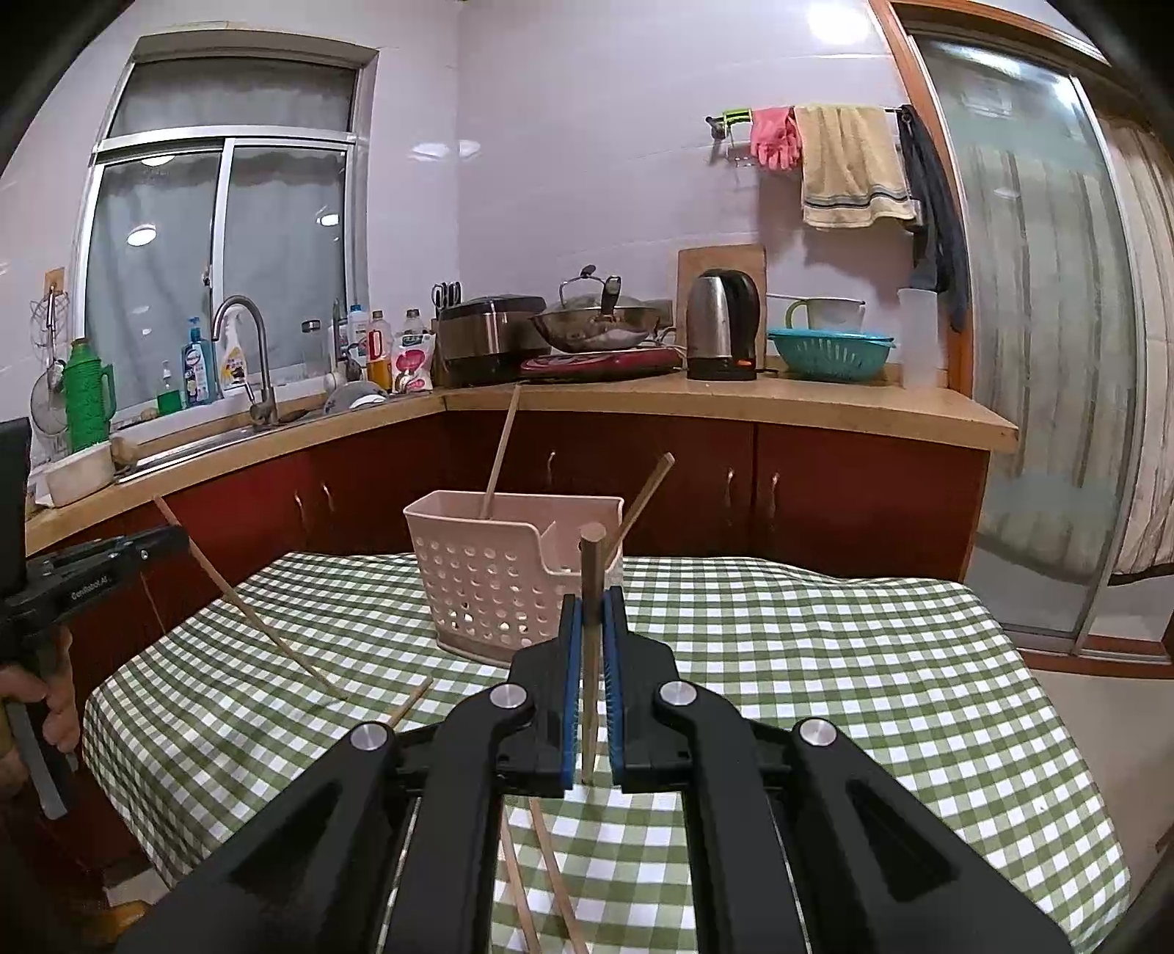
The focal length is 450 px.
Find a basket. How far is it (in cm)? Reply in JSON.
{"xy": [499, 577], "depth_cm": 35.4}
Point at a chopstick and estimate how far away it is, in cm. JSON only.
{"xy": [486, 501], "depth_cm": 40.1}
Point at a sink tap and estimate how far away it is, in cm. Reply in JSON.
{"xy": [263, 412], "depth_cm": 99.8}
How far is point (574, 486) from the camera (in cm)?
89.0
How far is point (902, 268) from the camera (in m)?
0.816
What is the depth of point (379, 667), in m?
0.384
